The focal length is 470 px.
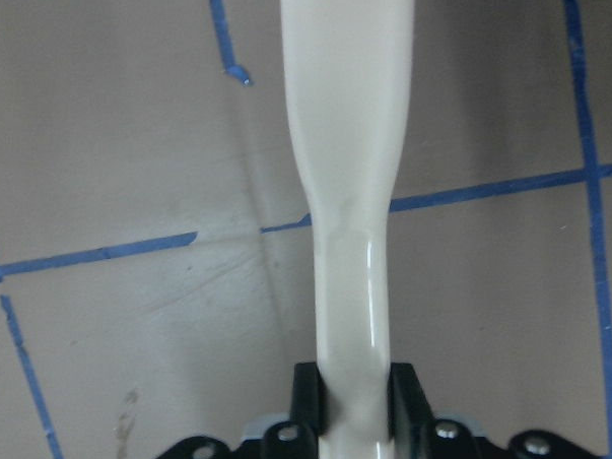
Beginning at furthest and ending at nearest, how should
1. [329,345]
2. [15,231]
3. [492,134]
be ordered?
1. [15,231]
2. [492,134]
3. [329,345]

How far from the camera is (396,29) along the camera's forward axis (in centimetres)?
13.8

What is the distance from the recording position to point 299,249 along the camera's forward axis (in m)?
0.373

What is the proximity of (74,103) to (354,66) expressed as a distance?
0.308m

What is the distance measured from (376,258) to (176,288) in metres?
0.280

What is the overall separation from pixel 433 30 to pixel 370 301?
0.254 metres

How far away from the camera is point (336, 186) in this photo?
14.4 cm

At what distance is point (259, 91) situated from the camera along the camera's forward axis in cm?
35.0

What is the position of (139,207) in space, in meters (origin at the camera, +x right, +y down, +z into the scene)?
(-0.134, -0.018, 0.382)

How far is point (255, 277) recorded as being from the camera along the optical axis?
1.254 feet

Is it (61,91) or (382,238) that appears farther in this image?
(61,91)

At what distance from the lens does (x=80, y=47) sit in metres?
0.361

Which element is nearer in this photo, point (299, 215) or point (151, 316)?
point (299, 215)

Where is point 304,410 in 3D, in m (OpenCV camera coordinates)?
(0.000, 0.049, 0.127)

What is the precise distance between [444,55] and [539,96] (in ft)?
0.242

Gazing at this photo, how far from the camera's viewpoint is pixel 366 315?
146mm

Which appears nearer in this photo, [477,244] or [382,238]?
[382,238]

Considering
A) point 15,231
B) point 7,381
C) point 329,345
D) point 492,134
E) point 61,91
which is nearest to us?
point 329,345

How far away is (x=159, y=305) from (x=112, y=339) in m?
0.056

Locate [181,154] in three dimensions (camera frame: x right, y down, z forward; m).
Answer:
(-0.097, -0.058, 0.369)

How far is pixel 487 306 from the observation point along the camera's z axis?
1.197ft

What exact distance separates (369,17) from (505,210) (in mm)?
255

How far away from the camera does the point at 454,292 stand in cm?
36.6
